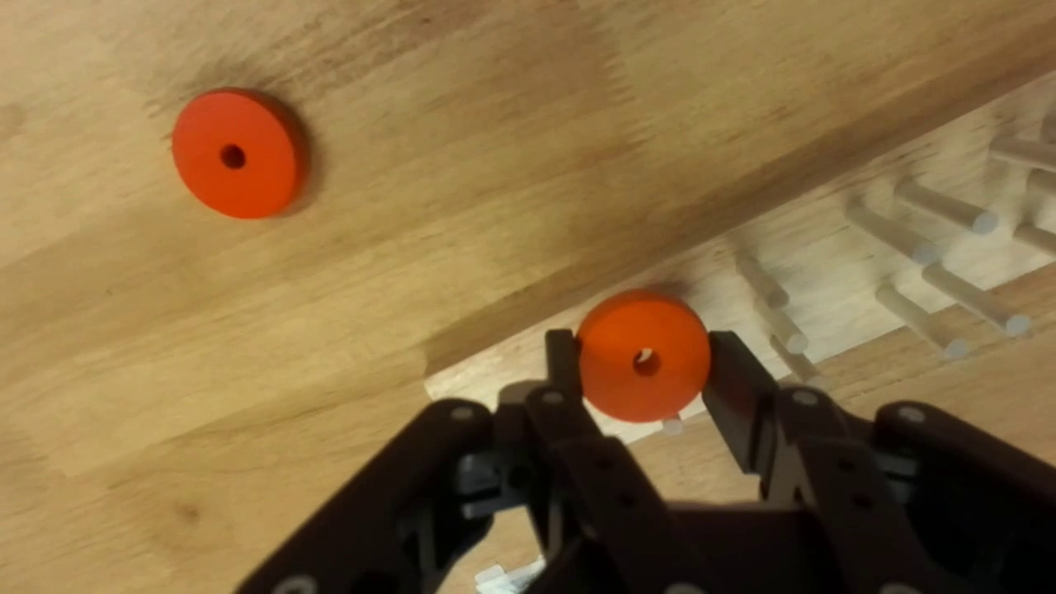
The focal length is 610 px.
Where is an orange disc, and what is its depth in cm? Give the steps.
Location: (640, 387)
Edges: (639, 290), (651, 422)
Size in the image = √((651 - 639)² + (422 - 290)²) = 133 px
True size ≈ 3.7 cm
Depth = focal length · true size / size in the image = 610 · 3.7 / 133 = 17.0 cm
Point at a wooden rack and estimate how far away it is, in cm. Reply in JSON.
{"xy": [495, 362], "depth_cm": 19.5}
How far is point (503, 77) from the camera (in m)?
0.17
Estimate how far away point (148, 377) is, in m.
0.21
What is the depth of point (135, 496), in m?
0.24
